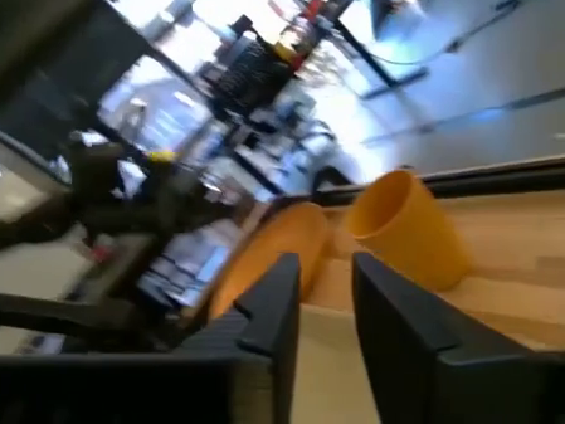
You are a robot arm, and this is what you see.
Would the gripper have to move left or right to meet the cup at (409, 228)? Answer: right
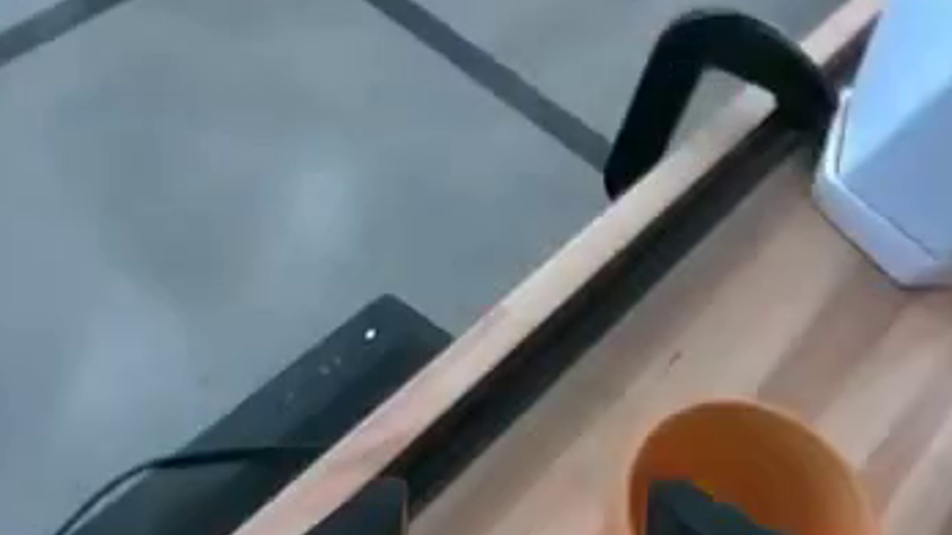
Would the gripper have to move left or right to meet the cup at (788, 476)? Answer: right
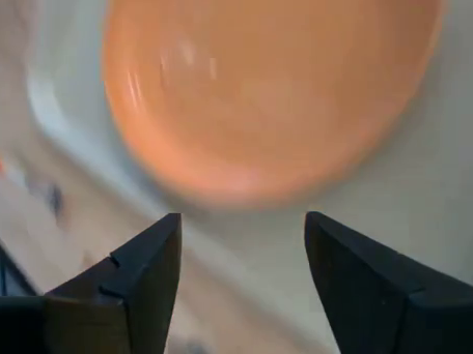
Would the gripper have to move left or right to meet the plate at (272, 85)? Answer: right
